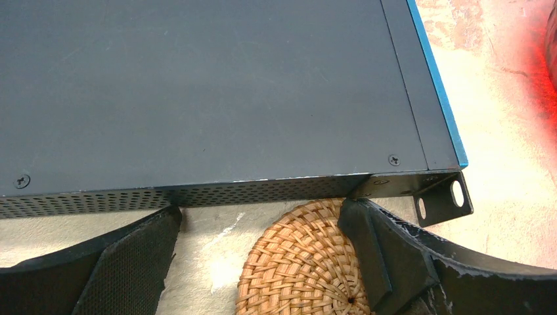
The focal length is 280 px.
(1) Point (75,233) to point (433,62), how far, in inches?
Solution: 8.1 inches
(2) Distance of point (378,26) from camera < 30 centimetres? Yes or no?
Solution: yes
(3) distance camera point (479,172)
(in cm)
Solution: 17.4 centimetres
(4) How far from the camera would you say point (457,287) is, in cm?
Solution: 6.1 centimetres
